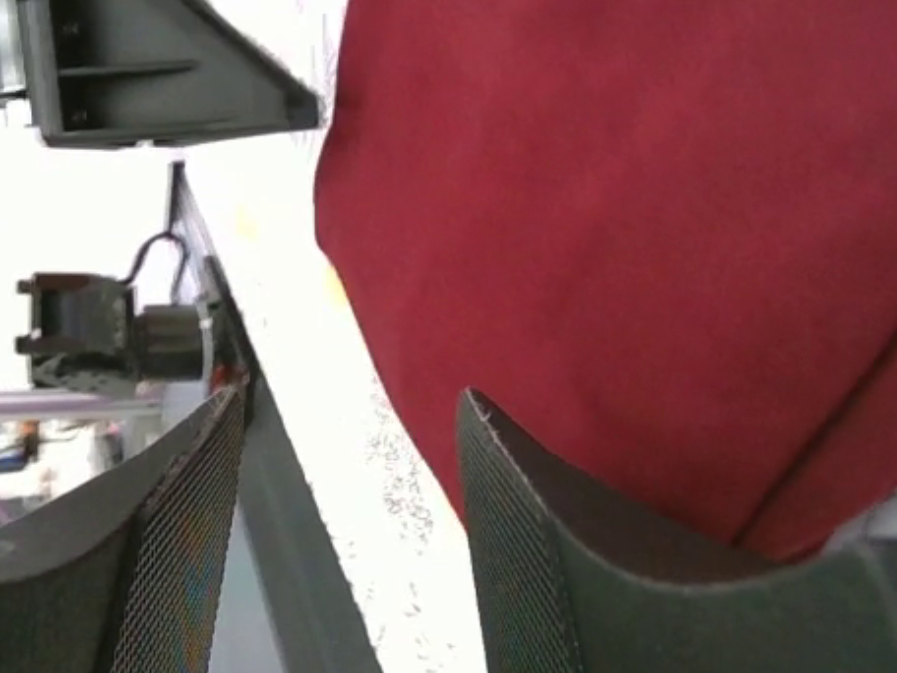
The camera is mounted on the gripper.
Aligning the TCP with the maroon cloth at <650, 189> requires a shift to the right.
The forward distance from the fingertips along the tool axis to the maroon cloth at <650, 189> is 2.7 cm.
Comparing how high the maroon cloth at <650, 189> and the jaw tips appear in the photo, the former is higher.
